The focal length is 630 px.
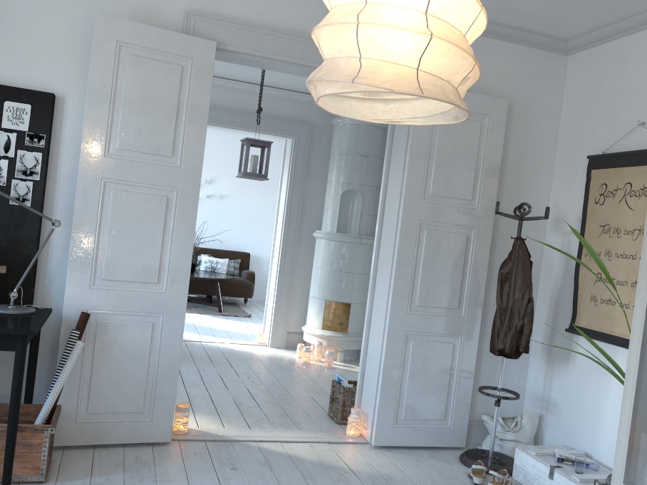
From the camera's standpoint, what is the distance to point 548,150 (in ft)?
14.5

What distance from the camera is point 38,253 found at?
3.24m

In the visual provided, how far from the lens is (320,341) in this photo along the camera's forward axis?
655cm

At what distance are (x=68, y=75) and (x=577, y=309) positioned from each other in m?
3.35

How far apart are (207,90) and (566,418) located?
118 inches

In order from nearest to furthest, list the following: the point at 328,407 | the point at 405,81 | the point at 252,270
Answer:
the point at 405,81, the point at 328,407, the point at 252,270

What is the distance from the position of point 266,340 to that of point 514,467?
12.2 ft

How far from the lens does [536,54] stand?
434 cm

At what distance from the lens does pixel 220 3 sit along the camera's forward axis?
3677 millimetres

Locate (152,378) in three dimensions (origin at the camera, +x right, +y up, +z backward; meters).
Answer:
(-0.98, -0.78, -3.58)

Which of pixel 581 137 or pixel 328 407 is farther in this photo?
pixel 328 407

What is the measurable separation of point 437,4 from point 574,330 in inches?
132

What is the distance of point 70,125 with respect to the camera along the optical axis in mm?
3463

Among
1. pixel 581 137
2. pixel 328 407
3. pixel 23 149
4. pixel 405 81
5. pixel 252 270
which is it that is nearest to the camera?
pixel 405 81

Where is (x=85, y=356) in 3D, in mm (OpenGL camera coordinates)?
(-1294, -621, -3411)

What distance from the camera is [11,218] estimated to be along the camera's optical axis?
334 cm

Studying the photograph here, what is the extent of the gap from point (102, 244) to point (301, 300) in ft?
12.6

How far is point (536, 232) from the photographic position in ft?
14.5

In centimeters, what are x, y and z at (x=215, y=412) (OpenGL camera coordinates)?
(-75, -118, -437)

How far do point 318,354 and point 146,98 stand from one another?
3.72 m

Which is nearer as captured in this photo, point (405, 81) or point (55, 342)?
point (405, 81)

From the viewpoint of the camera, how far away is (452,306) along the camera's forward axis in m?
4.15

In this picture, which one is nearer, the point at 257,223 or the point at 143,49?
the point at 143,49
